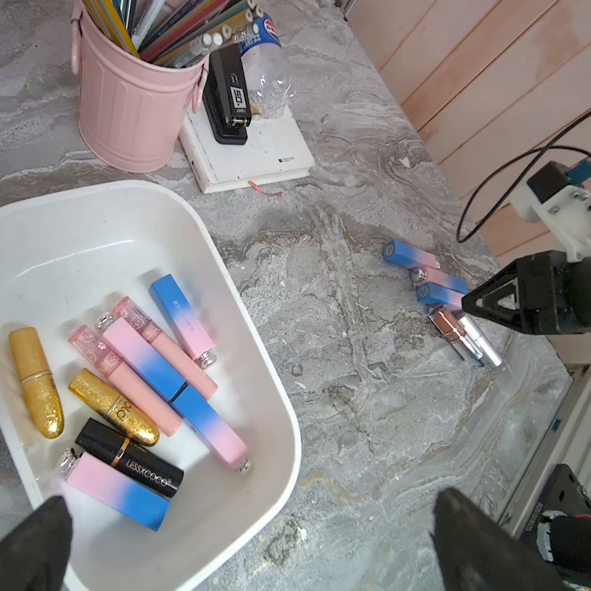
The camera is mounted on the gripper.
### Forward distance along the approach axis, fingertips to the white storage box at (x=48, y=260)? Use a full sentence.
The approach-axis offset between the TCP and the white storage box at (x=48, y=260) is 21.0 cm.

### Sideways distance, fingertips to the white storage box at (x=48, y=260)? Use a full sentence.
The off-center distance of the white storage box at (x=48, y=260) from the gripper centerline is 16.1 cm to the left.

